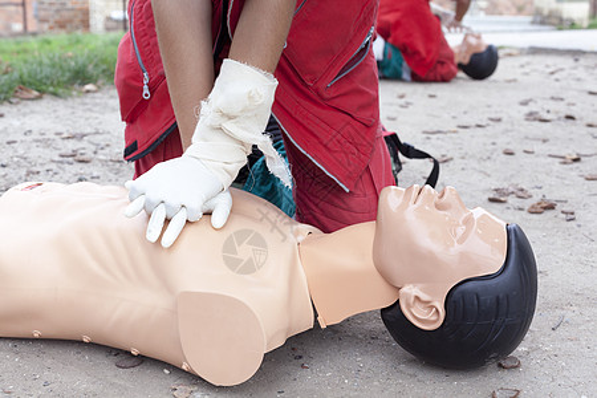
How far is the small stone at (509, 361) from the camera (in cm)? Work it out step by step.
Endpoints: (497, 365), (520, 361)
True size: about 4.8 cm
Apparent size = sqrt((520 - 497)^2 + (365 - 361)^2) = 23 px
Focal length: about 760 px
Depth = focal length * true size / apparent size = 760 * 4.8 / 23 = 158.6 cm
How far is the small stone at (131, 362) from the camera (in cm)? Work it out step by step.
Endpoints: (115, 365), (143, 358)
True size: about 5.8 cm
Apparent size = sqrt((143 - 115)^2 + (365 - 358)^2) = 29 px
Depth = focal length * true size / apparent size = 760 * 5.8 / 29 = 152.0 cm
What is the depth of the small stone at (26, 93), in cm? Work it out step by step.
Endpoints: (15, 88), (40, 98)
True size: about 13.7 cm
Apparent size = sqrt((40 - 15)^2 + (98 - 88)^2) = 27 px
Depth = focal length * true size / apparent size = 760 * 13.7 / 27 = 385.6 cm
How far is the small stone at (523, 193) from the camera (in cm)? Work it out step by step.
Endpoints: (514, 192), (532, 195)
True size: about 6.6 cm
Apparent size = sqrt((532 - 514)^2 + (195 - 192)^2) = 18 px
Depth = focal length * true size / apparent size = 760 * 6.6 / 18 = 278.7 cm
